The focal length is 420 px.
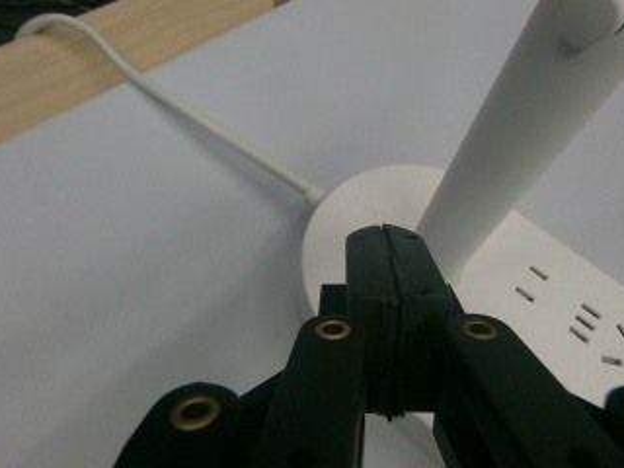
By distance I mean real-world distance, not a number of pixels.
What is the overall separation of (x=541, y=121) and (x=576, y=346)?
106 millimetres

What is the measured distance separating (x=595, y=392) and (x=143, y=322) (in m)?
0.176

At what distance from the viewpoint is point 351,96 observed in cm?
25.1

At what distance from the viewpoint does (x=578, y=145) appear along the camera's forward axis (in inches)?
9.51

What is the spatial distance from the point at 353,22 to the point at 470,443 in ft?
0.927

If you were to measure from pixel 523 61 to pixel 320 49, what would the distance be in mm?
208

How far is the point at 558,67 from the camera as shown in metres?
0.077

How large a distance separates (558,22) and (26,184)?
8.98 inches

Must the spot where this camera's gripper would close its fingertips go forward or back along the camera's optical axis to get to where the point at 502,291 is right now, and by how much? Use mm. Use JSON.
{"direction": "forward", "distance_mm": 50}

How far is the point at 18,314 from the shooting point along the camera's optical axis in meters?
0.180

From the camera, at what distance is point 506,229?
0.575 feet

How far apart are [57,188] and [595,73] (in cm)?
22.1

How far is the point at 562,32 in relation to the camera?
0.236 feet

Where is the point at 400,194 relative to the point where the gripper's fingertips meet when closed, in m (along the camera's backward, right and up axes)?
(-0.070, 0.021, 0.024)

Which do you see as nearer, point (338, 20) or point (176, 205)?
point (176, 205)

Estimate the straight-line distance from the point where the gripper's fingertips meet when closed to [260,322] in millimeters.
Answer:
87

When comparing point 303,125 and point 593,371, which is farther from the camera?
point 303,125

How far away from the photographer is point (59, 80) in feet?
0.889

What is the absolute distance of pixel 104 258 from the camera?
19.3 centimetres

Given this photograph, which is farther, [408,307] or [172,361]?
[172,361]

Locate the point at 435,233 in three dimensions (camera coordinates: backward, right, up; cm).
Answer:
(-12.2, 3.7, 0.0)

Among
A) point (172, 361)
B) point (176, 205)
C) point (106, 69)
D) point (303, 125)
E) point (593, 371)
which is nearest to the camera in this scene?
point (593, 371)

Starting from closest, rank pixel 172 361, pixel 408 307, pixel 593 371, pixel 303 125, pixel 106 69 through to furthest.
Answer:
1. pixel 408 307
2. pixel 593 371
3. pixel 172 361
4. pixel 303 125
5. pixel 106 69

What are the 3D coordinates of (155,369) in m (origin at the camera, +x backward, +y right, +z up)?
(-0.171, -0.062, -0.054)

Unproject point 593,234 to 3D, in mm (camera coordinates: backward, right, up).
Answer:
(-212, 148, 0)

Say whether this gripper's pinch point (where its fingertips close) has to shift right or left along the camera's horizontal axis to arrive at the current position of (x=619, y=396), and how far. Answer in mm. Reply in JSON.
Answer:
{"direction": "right", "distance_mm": 26}

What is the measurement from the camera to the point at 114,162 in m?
0.219
